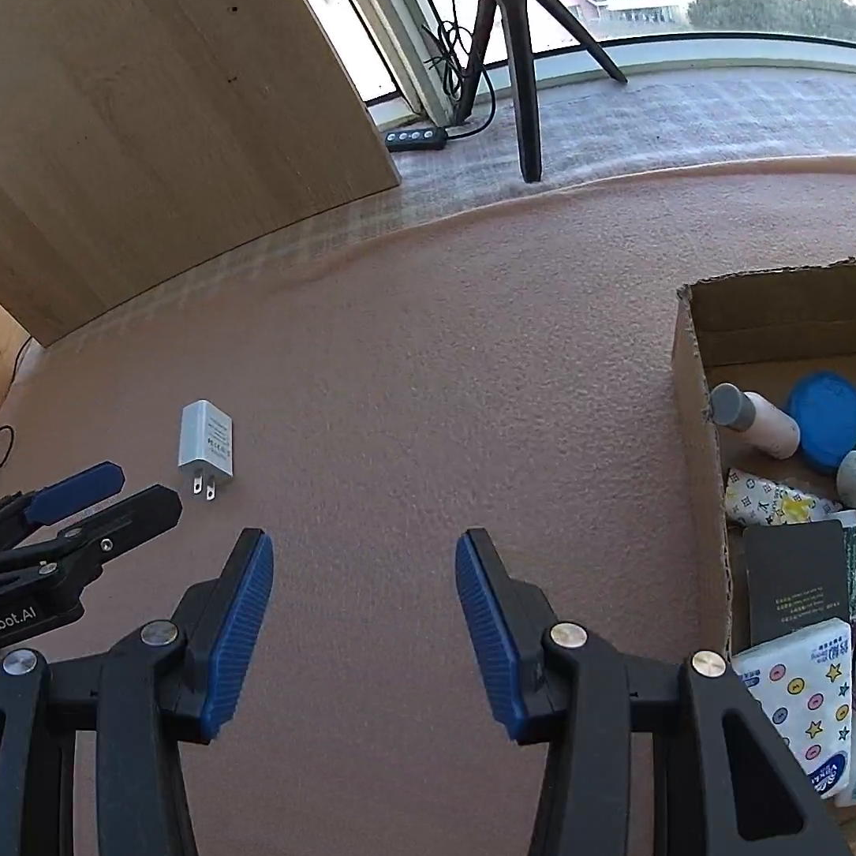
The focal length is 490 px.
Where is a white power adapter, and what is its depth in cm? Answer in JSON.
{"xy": [203, 425], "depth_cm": 30.4}
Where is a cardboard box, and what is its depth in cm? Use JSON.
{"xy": [756, 333], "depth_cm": 17.7}
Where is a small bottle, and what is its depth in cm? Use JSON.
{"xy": [769, 428], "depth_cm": 14.1}
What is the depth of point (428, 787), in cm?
17.7
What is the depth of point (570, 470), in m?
0.221
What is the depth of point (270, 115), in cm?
34.3
